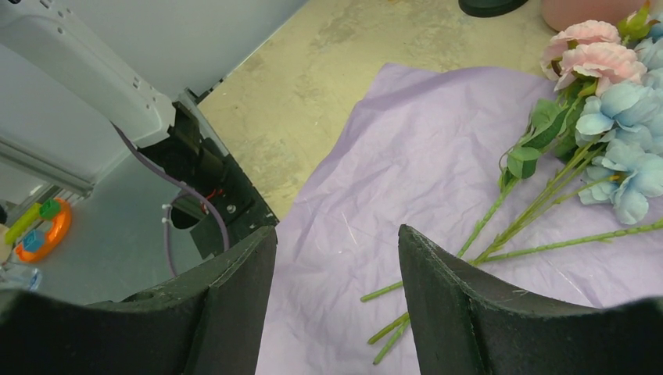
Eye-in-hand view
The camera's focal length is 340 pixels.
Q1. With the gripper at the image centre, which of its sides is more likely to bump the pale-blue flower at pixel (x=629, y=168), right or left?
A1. Right

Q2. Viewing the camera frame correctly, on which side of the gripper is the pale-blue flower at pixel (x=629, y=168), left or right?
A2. Right

